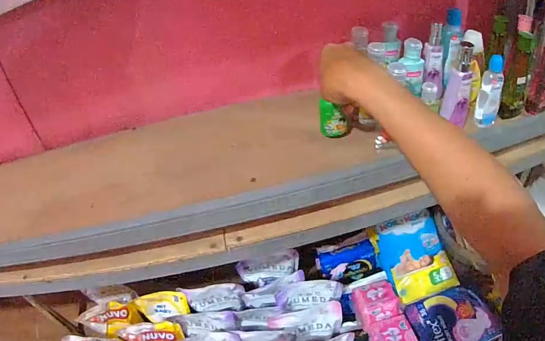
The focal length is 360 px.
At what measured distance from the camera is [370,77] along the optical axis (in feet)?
1.164

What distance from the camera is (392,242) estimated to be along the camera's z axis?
0.698 meters

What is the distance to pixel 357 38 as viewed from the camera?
532 millimetres

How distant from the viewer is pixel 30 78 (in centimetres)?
51.7

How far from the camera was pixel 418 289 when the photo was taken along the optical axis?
0.644 meters

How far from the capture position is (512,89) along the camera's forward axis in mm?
519
